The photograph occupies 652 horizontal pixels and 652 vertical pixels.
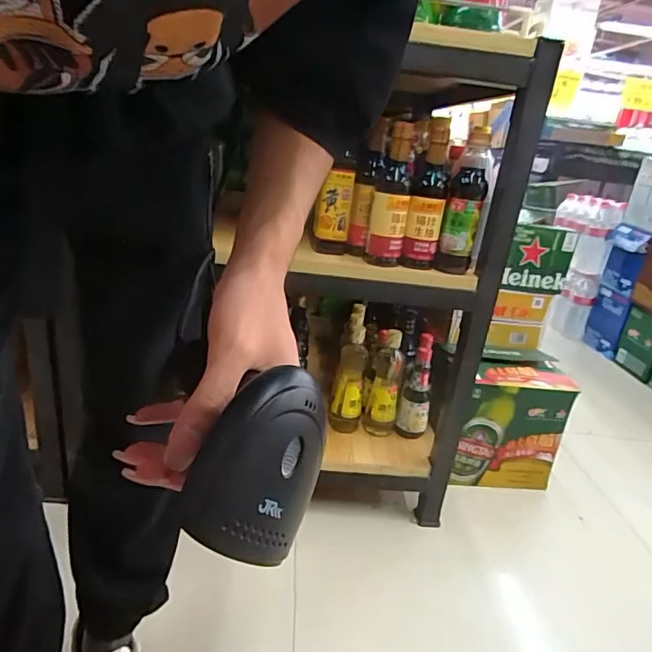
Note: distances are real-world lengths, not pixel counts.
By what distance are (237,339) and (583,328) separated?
6.947ft

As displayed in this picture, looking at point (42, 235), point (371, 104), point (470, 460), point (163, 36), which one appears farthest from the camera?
point (470, 460)

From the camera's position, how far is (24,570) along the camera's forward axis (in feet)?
1.635

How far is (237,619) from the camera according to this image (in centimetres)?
80.4

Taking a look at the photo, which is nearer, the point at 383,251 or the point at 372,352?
the point at 383,251

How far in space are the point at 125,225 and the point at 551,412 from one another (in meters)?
0.986

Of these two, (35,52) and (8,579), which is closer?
(35,52)

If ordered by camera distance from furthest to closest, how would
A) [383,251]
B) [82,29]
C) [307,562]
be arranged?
1. [307,562]
2. [383,251]
3. [82,29]

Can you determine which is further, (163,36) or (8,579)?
(8,579)

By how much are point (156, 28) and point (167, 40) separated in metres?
0.013

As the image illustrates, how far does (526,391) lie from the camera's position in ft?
3.532

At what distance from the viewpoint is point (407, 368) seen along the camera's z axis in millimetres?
1134

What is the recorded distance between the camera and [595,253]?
6.509 feet

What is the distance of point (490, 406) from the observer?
109.0 cm

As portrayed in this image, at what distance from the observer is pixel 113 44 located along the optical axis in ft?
0.840

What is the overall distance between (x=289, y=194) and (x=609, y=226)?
1977 mm

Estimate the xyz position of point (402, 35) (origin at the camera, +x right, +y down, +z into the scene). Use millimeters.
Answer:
(59, -223, 364)

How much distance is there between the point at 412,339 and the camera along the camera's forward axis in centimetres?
117.8

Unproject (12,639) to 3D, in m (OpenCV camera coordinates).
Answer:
(-0.329, 0.330, 0.498)

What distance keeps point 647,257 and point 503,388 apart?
1118 millimetres

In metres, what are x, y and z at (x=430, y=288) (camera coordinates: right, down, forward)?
(0.200, -0.072, 0.905)

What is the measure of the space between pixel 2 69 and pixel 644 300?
2039 millimetres

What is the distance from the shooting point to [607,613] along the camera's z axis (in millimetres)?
969
